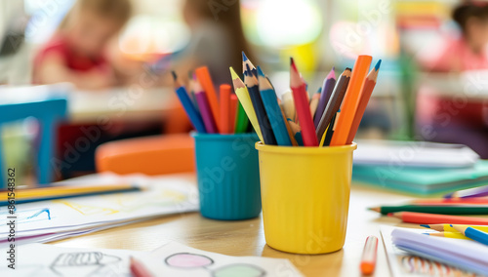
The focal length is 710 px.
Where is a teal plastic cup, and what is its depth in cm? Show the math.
Position in the image: (227, 176)
Edges: (221, 135), (234, 219)
Size in pixels = sqrt((234 - 221)**2 + (219 - 135)**2) = 85 px
Physical size ~ 9.1 cm
Distance from the camera = focal length * physical size / size in pixels = 710 * 9.1 / 85 = 76.0 cm
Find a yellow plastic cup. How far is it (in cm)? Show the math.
Position in the image: (305, 196)
Edges: (305, 147), (306, 253)
Size in pixels = sqrt((306 - 305)**2 + (253 - 147)**2) = 106 px
Physical size ~ 9.3 cm
Distance from the camera = focal length * physical size / size in pixels = 710 * 9.3 / 106 = 62.3 cm
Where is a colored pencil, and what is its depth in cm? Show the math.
Position in the image: (350, 100)
Edges: (337, 145), (365, 55)
Size in pixels = sqrt((365 - 337)**2 + (145 - 55)**2) = 94 px
Physical size ~ 8.4 cm
Distance from the camera = focal length * physical size / size in pixels = 710 * 8.4 / 94 = 63.4 cm
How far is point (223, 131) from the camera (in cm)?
75.5
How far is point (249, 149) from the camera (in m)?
0.75
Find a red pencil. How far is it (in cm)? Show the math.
Position in the image: (303, 107)
Edges: (291, 58), (311, 145)
Size in pixels = sqrt((311 - 291)**2 + (145 - 58)**2) = 89 px
Physical size ~ 7.7 cm
Distance from the camera = focal length * physical size / size in pixels = 710 * 7.7 / 89 = 61.4 cm
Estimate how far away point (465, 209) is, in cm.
73.6
